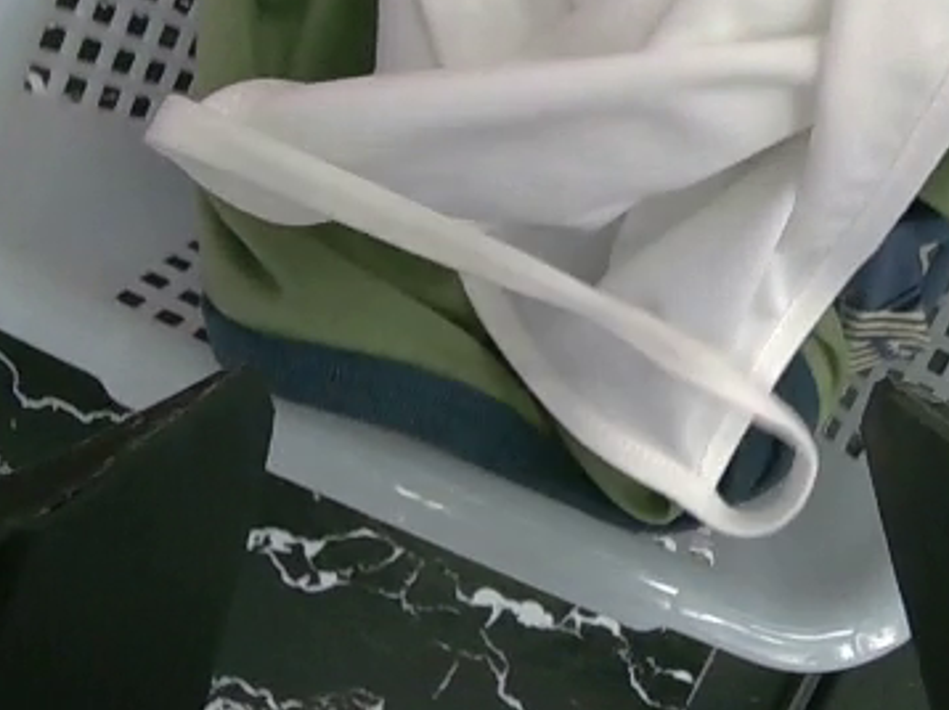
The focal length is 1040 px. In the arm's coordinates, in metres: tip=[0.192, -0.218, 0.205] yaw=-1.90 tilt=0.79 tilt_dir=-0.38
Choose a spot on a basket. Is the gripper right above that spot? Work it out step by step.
Basket: pixel (54, 221)
Where the gripper would land: (558, 330)
Offset right in the picture ≈ -0.121 m
Offset up in the picture ≈ 0.021 m
Picture right, in the arm's axes = (cos(yaw), sin(yaw)) = (cos(-1.90), sin(-1.90)) = (-0.323, -0.946)
Picture up, in the arm's axes = (-sin(yaw), cos(yaw)) = (0.946, -0.323)
Move = offset right × picture right + offset up × picture up = -0.121 × (-0.323, -0.946) + 0.021 × (0.946, -0.323) = (0.059, 0.108) m
Goal = tip + move = (0.192, -0.218) + (0.059, 0.108) = (0.251, -0.110) m
Distance to move = √(0.059² + 0.108²) = 0.123 m
Lined up (within 0.02 m)? 0.123 ≥ 0.02, so no
